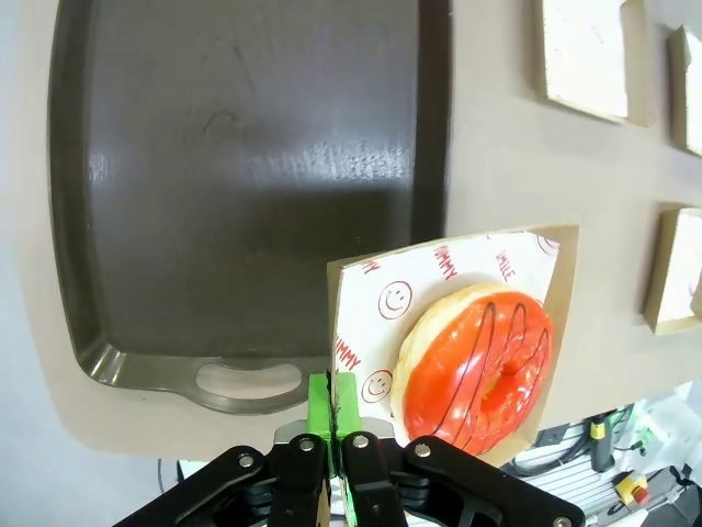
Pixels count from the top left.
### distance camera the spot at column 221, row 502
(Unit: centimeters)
~8.0 centimeters.

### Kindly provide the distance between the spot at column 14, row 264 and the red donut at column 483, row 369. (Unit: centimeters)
~36.0 centimeters.

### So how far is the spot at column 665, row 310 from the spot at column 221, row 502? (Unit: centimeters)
~52.7 centimeters.

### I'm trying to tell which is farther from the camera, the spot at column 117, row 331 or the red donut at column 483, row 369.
The spot at column 117, row 331.

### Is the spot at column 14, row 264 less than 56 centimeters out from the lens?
Yes.

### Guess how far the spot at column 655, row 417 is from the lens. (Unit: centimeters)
~60.6 centimeters.

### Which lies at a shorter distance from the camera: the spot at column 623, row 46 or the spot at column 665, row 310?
The spot at column 623, row 46.

